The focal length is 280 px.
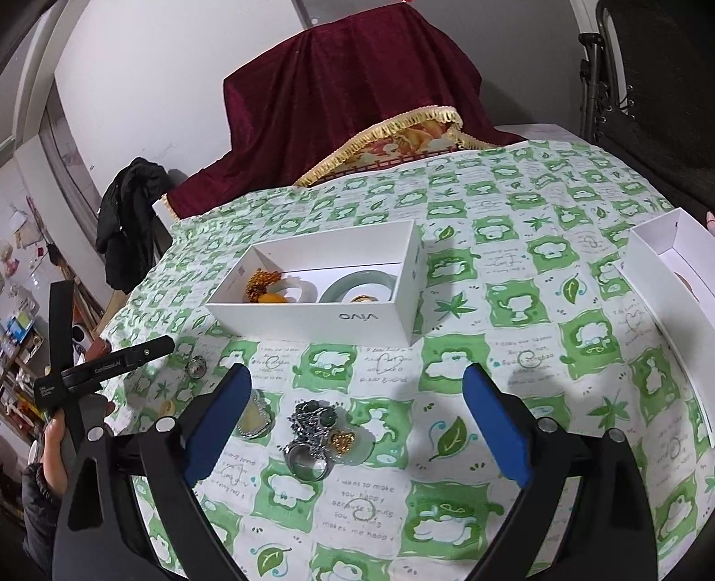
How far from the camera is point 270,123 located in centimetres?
43.4

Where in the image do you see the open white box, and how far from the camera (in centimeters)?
(313, 319), 19.4 centimeters

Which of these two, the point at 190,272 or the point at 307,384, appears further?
the point at 190,272

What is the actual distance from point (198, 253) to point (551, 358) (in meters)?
0.56

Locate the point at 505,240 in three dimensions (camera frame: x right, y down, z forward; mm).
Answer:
(135, -46, 227)

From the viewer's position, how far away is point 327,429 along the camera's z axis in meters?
0.15

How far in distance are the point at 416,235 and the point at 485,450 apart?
0.17 metres

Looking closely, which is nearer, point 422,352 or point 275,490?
point 275,490

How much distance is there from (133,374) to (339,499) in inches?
12.48

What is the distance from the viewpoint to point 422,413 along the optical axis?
5.83 inches

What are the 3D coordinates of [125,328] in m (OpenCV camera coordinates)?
(-0.423, 0.069, 0.375)

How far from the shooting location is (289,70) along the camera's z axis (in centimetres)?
36.9

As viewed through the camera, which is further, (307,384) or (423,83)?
(423,83)

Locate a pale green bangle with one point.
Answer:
[359, 283]

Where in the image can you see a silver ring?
(309, 462)

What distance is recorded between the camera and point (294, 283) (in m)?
0.28

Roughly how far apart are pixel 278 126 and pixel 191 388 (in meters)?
0.45

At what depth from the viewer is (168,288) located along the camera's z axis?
1.365ft

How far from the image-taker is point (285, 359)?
214 millimetres

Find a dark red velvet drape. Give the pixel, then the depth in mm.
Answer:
(350, 90), 381 mm

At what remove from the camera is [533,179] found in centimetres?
29.6
